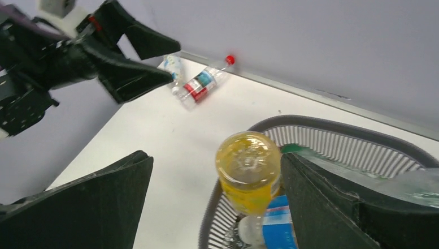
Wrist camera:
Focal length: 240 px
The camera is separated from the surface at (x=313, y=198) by 3.9 inches.
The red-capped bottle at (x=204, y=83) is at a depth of 30.4 inches.
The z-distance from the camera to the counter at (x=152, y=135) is 30.9 inches.
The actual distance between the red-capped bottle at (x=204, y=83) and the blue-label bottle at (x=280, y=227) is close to 24.2 inches.
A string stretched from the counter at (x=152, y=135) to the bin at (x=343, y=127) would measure 23.9 inches.
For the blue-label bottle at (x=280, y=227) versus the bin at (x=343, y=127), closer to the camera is the blue-label bottle.
